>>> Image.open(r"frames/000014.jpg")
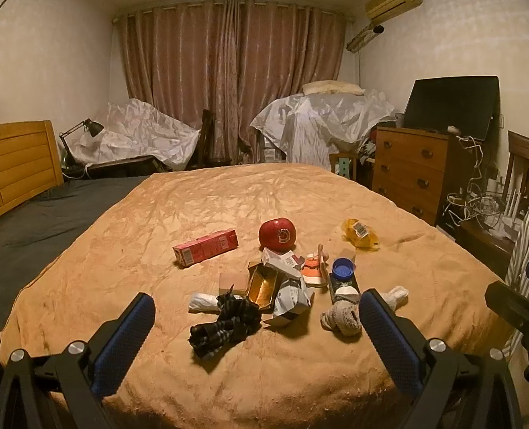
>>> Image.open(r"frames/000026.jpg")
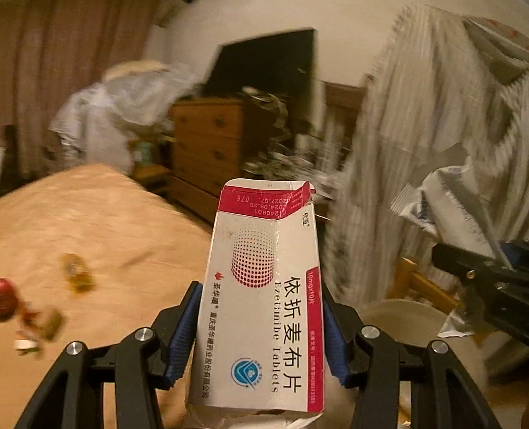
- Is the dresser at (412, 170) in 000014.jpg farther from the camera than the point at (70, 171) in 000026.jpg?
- Yep
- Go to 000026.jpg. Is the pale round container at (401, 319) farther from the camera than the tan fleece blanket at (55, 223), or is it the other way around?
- The tan fleece blanket
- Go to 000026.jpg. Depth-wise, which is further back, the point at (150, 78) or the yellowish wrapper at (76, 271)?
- The point at (150, 78)
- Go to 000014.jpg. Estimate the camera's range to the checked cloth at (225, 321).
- 28.6cm
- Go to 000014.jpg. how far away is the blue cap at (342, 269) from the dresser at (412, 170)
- 134.6cm
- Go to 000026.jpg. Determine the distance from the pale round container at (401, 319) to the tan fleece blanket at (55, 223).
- 89.3cm
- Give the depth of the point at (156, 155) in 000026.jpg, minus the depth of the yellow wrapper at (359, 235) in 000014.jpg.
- 141.0cm
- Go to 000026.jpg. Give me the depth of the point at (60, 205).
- 64.4cm
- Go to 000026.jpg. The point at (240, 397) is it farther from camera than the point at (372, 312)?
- Nope
